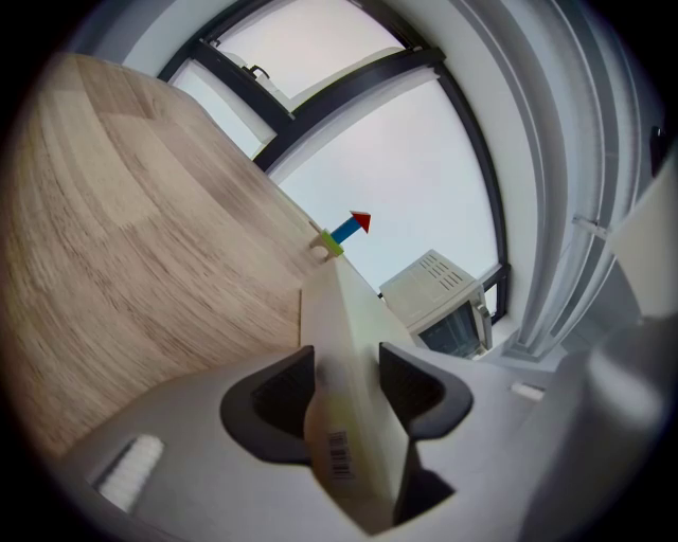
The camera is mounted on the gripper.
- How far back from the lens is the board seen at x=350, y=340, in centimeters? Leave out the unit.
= 10.3
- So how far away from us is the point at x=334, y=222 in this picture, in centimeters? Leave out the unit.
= 83.3
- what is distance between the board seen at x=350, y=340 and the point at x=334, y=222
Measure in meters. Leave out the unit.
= 0.790
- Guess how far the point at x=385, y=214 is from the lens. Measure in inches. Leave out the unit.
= 32.9
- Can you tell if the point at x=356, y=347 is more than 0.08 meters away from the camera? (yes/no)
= Yes.
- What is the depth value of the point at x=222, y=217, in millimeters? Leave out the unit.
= 147
